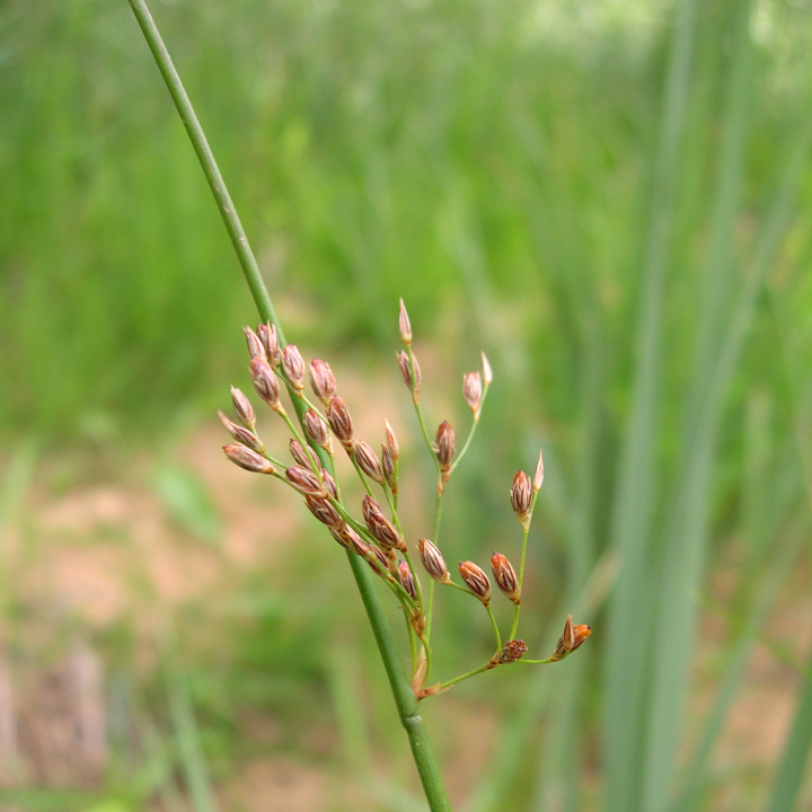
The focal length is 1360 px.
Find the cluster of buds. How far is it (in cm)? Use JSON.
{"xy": [376, 473], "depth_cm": 10.2}
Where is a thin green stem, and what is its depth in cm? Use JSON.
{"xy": [270, 316], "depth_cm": 9.5}
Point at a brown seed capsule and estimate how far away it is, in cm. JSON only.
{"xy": [381, 526], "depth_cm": 9.6}
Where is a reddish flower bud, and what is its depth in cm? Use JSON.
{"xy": [247, 459], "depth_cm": 9.7}
